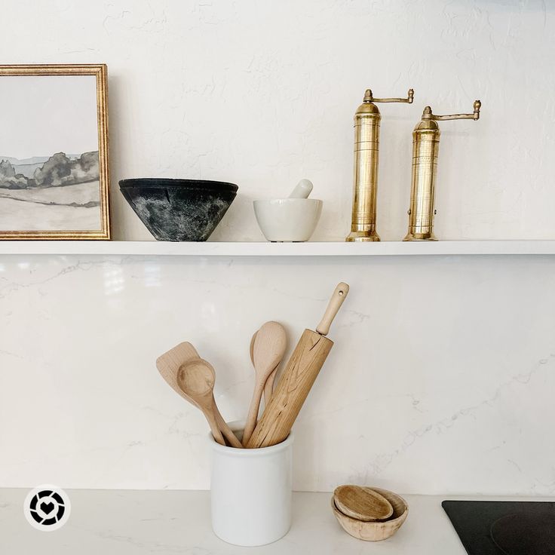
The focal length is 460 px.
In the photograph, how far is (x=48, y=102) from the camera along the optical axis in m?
0.87

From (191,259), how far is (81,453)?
49 centimetres

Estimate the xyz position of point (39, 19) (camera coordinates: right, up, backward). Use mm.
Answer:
(-461, 499, -886)

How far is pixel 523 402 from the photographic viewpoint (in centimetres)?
96

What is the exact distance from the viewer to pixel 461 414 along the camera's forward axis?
0.96 meters

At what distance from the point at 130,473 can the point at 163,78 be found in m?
0.83

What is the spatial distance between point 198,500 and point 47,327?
1.58 feet

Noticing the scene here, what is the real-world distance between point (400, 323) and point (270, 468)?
384 mm

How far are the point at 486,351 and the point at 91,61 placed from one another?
983 millimetres

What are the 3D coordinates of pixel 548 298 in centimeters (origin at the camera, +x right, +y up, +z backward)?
(55, -4, -93)

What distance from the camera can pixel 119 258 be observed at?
0.94 metres

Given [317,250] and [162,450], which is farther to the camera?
[162,450]

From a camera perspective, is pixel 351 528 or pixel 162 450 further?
pixel 162 450

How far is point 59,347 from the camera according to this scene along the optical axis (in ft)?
3.17

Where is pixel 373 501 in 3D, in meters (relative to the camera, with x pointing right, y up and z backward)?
(0.19, -0.43, -0.88)

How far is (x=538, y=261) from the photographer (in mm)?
930

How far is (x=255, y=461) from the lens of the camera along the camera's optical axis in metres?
0.80

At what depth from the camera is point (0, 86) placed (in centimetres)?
87

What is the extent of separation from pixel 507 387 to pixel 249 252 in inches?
24.2

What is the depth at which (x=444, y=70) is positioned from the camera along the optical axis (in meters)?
0.89
